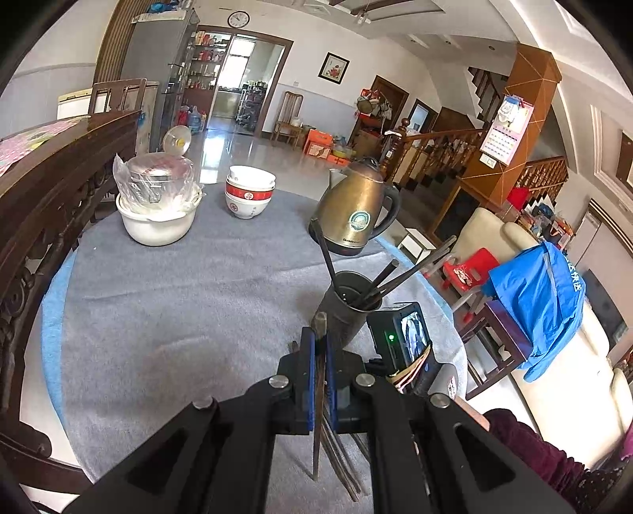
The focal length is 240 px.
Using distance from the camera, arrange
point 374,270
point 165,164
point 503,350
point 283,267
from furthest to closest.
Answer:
point 503,350 > point 374,270 > point 283,267 > point 165,164

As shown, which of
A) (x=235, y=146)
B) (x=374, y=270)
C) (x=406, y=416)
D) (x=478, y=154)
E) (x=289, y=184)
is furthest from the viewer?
(x=235, y=146)

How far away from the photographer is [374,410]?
0.062m

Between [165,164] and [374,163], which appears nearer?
[165,164]

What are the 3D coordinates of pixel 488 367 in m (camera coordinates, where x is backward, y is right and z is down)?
(-1.330, 1.242, 0.694)

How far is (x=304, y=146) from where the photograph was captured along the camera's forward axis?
12.913ft

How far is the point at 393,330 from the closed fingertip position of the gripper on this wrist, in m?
0.103

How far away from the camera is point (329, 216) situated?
561 mm

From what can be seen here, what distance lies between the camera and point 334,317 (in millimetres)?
339

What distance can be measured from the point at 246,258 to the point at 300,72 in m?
4.610

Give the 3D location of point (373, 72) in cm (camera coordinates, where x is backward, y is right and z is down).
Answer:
(-357.9, 115.9, -404.2)

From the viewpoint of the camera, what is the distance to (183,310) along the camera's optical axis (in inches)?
13.03

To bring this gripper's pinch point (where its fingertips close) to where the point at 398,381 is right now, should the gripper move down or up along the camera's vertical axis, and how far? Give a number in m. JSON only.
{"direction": "down", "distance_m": 0.065}

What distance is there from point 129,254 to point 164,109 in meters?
2.772

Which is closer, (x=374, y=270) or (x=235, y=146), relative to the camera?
(x=374, y=270)

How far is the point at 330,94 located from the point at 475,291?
4379mm

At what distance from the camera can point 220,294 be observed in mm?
382

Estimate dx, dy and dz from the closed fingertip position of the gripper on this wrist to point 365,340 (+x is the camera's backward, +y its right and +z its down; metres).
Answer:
(-0.285, 0.089, 0.088)

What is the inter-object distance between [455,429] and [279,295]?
15.47 inches

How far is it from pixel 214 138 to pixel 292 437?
13.474 feet

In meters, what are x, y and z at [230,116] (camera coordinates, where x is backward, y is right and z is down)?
(-3.918, -1.701, -3.106)

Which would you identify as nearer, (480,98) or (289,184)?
(289,184)

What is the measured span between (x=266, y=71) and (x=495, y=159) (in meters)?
4.152

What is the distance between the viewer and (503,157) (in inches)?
58.31

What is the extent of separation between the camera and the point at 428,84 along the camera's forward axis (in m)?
3.904

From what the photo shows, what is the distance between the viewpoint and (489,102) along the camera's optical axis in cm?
324.1

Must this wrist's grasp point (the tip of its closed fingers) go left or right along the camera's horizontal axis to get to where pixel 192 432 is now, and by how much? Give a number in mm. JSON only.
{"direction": "left", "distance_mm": 35}
